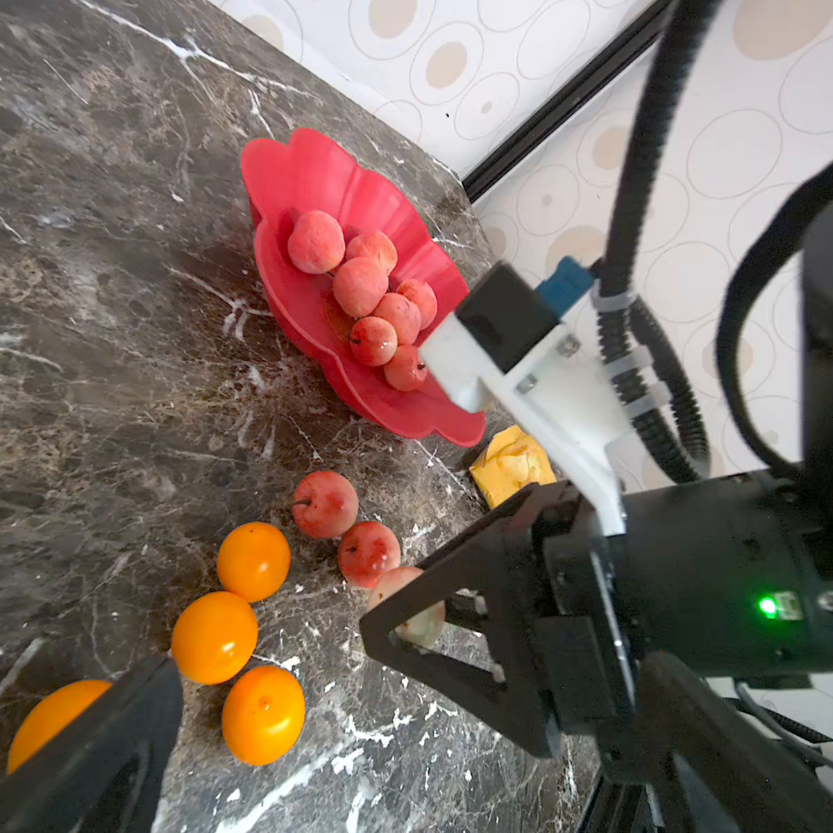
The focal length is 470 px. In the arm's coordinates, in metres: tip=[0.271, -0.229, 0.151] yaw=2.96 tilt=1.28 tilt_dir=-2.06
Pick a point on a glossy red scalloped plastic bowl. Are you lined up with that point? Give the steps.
Glossy red scalloped plastic bowl: at (307, 175)
Where the gripper would land if it went straight down: (131, 744)
Offset right in the picture ≈ -0.006 m (measured in the arm's xy plane; from this camera angle, the point appears right of the landing spot)
Offset up in the picture ≈ 0.343 m
Picture right, in the arm's axes = (cos(yaw), sin(yaw)) = (cos(2.96), sin(2.96)) = (-0.984, 0.181)
Picture up, in the arm's axes = (-sin(yaw), cos(yaw)) = (-0.181, -0.984)
Move = offset right · picture right + offset up · picture up = -0.006 · (-0.984, 0.181) + 0.343 · (-0.181, -0.984) = (-0.056, -0.339) m
Goal = tip + move = (0.271, -0.229) + (-0.056, -0.339) = (0.215, -0.568) m
Length of the move = √((-0.056)² + (-0.339)²) = 0.344 m
Lined up (within 0.02 m)? 0.344 ≥ 0.02, so no
